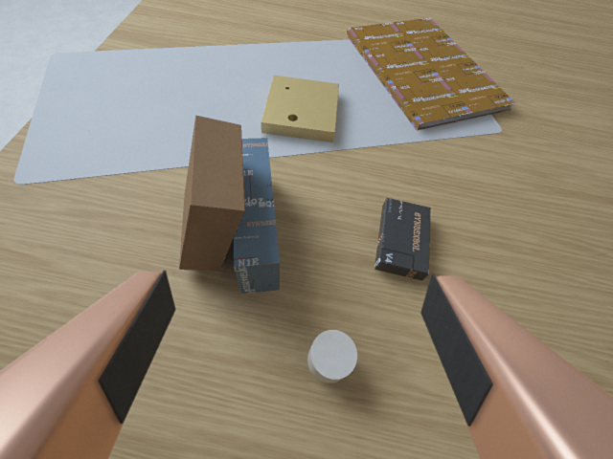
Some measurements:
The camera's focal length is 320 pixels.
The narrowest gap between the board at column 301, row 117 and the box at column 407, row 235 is 95 millimeters.
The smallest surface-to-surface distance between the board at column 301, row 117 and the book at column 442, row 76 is 65 millimeters.
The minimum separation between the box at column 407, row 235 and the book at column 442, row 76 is 119 millimeters.
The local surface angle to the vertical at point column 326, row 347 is 90°.
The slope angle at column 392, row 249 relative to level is 0°.
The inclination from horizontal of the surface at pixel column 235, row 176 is 18°.
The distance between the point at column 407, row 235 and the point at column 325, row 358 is 131 millimeters.
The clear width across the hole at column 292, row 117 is 11 millimeters.
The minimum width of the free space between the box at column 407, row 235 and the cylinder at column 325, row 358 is 70 millimeters.
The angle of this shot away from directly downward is 31°.
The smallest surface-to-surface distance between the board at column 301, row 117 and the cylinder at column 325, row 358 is 211 millimeters.
